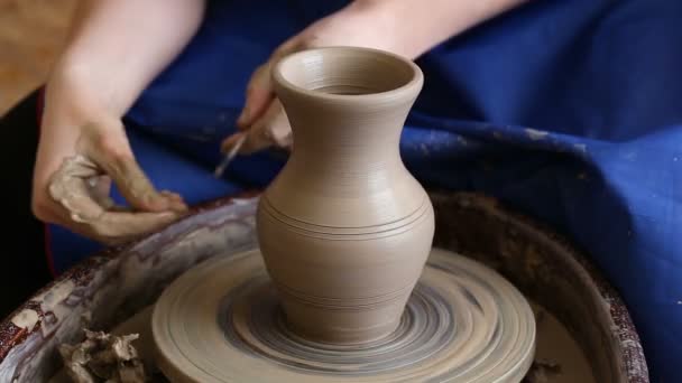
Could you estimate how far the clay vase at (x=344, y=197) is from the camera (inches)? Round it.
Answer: 37 inches
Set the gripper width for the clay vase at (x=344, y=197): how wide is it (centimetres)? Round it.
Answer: 12 centimetres
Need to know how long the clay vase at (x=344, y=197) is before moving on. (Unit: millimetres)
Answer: 220 millimetres
